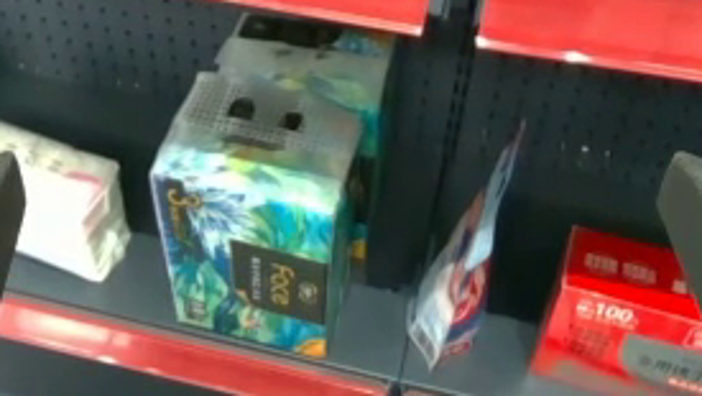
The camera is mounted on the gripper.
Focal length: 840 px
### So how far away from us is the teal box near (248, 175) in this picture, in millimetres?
Around 562 millimeters.

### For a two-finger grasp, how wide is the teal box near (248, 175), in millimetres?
Just about 141 millimeters.

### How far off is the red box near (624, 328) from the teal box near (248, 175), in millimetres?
That's roughly 296 millimeters.

